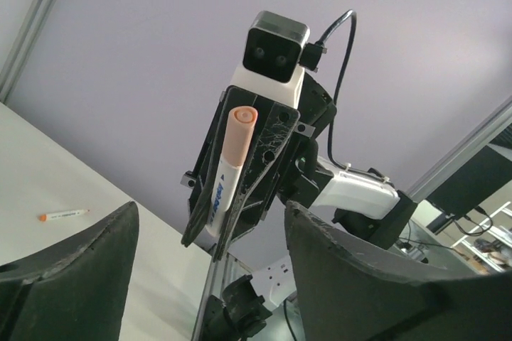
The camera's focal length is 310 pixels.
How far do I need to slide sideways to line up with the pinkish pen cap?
Right by 1.4 cm.
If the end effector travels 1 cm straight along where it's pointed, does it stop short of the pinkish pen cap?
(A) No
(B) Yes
B
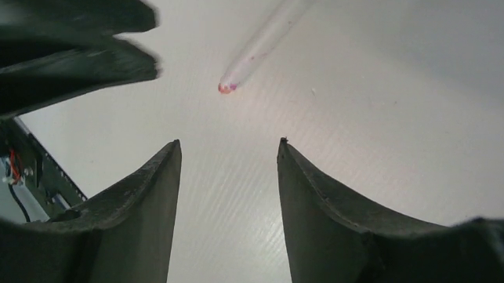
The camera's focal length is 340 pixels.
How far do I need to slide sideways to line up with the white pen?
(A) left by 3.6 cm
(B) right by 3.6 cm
B
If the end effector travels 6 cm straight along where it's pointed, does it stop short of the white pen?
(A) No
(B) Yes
B
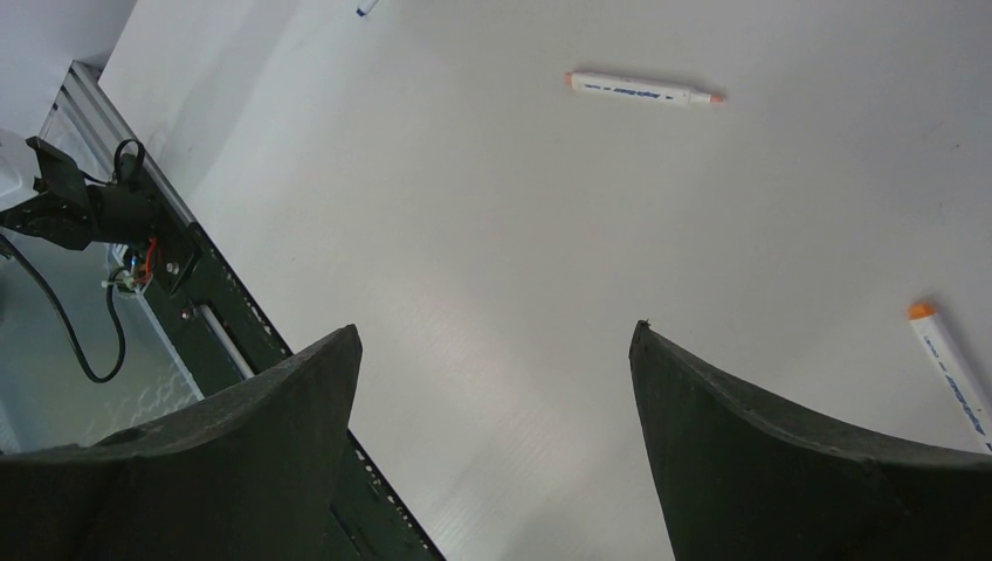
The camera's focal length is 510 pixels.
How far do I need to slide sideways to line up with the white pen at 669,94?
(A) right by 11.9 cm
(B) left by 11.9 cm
A
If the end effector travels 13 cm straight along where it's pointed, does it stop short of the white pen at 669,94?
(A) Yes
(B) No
A
